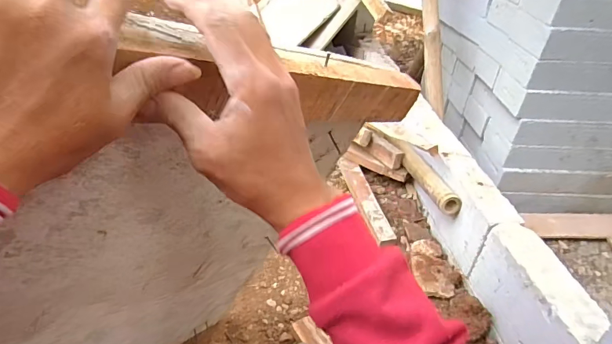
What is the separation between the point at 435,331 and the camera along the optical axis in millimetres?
232

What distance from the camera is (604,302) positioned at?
1.35 metres

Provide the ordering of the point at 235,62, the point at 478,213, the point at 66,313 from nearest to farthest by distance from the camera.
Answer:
the point at 235,62
the point at 66,313
the point at 478,213

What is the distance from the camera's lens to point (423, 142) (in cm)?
117.0

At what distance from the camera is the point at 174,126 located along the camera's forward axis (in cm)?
26.1

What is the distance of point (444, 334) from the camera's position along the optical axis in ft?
0.77

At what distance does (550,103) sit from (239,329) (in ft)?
4.17

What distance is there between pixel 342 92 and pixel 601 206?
5.901 feet

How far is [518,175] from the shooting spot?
161.5 centimetres

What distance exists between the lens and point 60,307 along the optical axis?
0.47m

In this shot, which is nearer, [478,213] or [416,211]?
[478,213]

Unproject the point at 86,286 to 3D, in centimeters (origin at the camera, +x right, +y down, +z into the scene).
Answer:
(-25.5, 13.4, 47.4)

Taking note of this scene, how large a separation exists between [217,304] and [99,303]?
31.2 cm

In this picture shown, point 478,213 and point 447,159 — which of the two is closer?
point 478,213

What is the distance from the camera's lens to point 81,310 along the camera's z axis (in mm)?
501

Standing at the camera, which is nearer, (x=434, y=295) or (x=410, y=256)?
(x=434, y=295)

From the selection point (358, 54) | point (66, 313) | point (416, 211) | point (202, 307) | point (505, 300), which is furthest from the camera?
point (358, 54)

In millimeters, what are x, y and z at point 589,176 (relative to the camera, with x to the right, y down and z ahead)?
(1138, 17, 1635)

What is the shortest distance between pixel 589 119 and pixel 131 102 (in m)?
1.66

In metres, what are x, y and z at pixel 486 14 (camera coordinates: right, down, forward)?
(0.739, -0.646, 1.668)

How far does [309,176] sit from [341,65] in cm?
22.3

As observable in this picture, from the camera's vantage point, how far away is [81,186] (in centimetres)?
35.4

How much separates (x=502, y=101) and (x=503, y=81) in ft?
0.24
